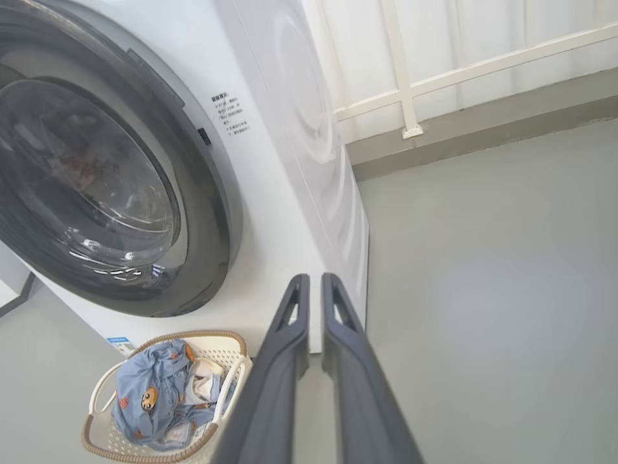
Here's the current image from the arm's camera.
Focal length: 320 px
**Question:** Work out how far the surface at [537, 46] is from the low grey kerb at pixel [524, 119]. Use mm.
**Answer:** 224

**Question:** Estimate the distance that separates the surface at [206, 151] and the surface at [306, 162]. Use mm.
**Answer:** 162

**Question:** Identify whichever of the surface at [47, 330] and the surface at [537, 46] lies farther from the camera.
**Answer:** surface at [47, 330]

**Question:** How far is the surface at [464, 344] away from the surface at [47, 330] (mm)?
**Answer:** 1383

